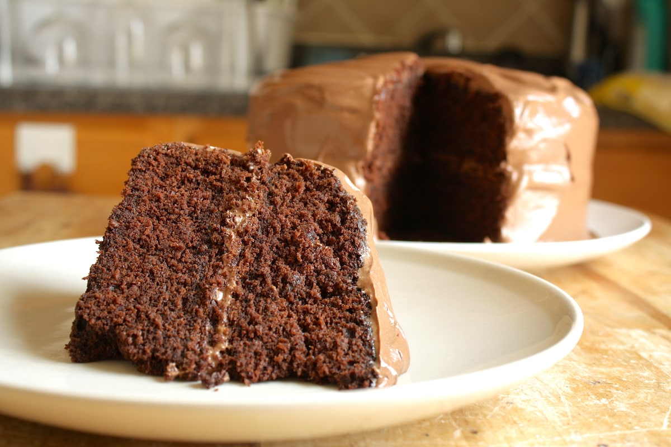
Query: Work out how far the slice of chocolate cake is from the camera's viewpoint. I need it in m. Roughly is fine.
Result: It's about 0.39 m away.
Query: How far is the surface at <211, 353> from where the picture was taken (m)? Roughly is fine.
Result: 0.37 m.
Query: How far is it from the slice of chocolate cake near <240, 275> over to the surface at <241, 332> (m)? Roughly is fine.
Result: About 0.02 m, straight-line.
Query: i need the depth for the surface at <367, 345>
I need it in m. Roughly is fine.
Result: Around 0.37 m.
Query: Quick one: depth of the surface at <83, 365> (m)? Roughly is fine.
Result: 0.37 m.
